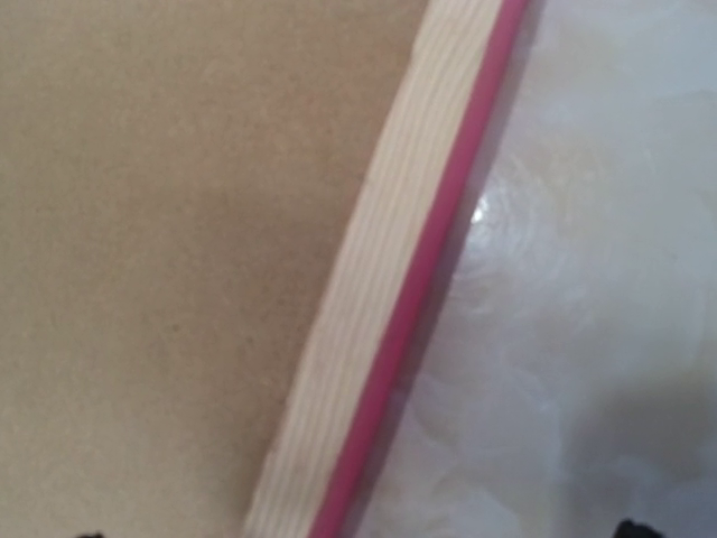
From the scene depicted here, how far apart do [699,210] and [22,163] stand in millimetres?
180

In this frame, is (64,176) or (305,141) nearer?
(305,141)

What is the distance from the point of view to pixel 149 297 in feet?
0.466

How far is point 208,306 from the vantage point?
137 millimetres

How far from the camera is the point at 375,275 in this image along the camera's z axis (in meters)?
0.118

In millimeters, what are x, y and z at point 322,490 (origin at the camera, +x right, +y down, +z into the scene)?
(-6, 47, 116)

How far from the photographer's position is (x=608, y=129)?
4.40 inches

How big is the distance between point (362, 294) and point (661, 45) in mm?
84

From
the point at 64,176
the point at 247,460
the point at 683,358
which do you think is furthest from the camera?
the point at 64,176

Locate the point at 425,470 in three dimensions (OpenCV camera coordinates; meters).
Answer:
(0.015, 0.042, 0.115)

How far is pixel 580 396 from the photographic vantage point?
107 millimetres

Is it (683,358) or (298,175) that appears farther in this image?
(298,175)

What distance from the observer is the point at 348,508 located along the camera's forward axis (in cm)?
11.8

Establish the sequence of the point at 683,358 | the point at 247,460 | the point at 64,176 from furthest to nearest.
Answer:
the point at 64,176 > the point at 247,460 > the point at 683,358

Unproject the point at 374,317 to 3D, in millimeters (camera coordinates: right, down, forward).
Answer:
(4, 10, 117)

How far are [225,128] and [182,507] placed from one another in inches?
3.77

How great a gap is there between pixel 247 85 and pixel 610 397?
0.109 meters

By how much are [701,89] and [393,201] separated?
7.0 centimetres

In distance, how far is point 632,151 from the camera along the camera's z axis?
10.9 centimetres

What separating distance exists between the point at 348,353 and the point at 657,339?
0.204ft

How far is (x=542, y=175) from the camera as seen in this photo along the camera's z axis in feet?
0.378

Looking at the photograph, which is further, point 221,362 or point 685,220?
point 221,362

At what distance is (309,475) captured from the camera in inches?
4.60
